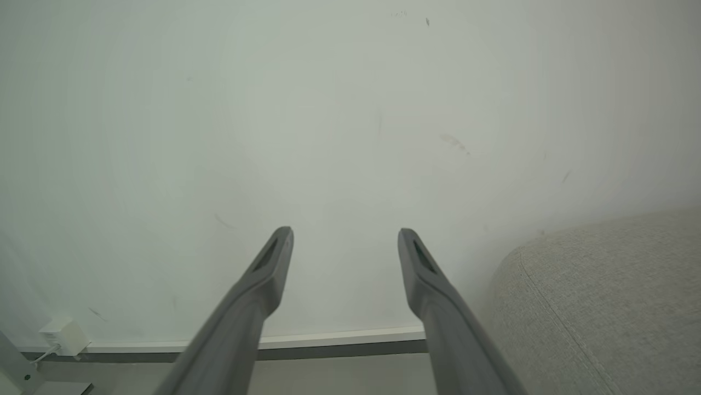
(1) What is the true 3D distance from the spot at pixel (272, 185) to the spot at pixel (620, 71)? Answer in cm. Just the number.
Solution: 53.2
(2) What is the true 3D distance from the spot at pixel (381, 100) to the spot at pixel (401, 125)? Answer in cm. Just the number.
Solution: 4.6
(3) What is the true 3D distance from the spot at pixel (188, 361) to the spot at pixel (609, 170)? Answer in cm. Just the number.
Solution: 55.1
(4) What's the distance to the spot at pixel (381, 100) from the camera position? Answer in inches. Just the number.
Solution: 15.3
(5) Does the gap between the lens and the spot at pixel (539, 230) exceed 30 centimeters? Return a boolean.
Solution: true
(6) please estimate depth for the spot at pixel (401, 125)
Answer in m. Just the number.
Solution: 0.399
